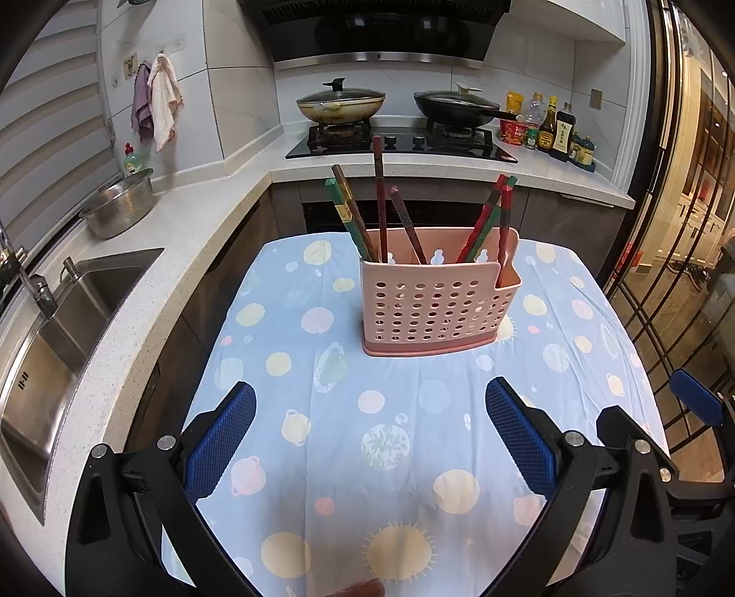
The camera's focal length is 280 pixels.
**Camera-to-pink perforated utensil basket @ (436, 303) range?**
291 mm.

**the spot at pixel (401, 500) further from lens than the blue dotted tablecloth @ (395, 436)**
No.

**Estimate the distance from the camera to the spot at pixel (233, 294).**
583 mm.

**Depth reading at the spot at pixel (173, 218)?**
552 mm.

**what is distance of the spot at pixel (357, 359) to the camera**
346 mm.

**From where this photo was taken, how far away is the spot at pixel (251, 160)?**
824 mm.

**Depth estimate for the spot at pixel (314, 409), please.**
297 mm.

